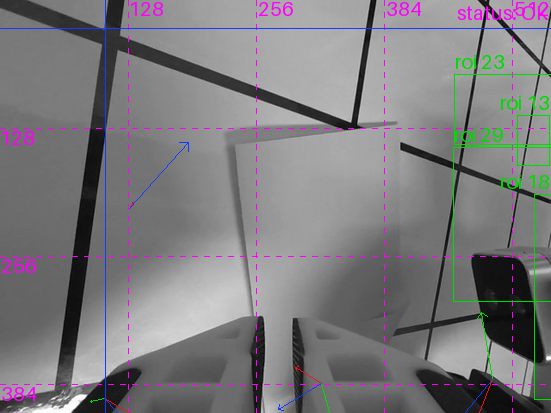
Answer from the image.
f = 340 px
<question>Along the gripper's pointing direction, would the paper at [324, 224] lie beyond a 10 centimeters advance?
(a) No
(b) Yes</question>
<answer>(a) No</answer>
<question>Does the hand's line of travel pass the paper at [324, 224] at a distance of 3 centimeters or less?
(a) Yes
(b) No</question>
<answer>(a) Yes</answer>
